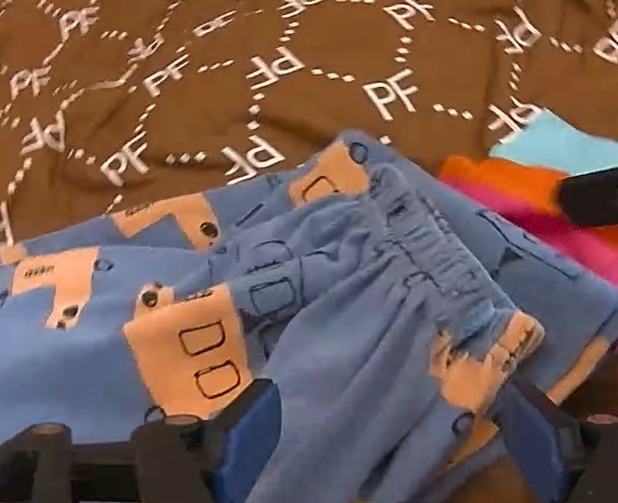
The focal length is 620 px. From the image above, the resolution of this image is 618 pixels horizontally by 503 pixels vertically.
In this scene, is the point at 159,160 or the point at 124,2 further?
the point at 124,2

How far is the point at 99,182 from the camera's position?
33.5 centimetres

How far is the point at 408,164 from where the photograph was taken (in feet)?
0.944

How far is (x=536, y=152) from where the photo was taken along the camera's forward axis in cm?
30.0

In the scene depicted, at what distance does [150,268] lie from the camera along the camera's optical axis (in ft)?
0.805

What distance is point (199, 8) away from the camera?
18.38 inches

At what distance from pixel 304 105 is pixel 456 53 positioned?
0.343 ft

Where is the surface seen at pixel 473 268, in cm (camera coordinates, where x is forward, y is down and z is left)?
(20.4, 0.6, -5.6)

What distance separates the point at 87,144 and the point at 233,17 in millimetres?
149

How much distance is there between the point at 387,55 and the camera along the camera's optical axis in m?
0.353

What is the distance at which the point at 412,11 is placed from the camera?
0.370 metres

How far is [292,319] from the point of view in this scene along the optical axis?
21.2cm

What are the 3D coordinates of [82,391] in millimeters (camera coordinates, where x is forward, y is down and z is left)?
(203, 49, 81)

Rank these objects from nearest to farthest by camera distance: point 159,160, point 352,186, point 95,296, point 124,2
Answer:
point 95,296
point 352,186
point 159,160
point 124,2

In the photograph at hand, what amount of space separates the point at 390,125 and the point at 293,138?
0.179 feet

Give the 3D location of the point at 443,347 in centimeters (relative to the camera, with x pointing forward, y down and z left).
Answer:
(18.2, 2.9, -4.1)

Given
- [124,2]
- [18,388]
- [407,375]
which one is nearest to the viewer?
[407,375]

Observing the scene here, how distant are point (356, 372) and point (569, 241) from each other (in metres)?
0.114

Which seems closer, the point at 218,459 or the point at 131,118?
the point at 218,459

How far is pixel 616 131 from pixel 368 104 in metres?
0.138

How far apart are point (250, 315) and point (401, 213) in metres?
0.070

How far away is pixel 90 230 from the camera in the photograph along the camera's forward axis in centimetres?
28.8

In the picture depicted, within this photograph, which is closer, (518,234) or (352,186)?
(518,234)
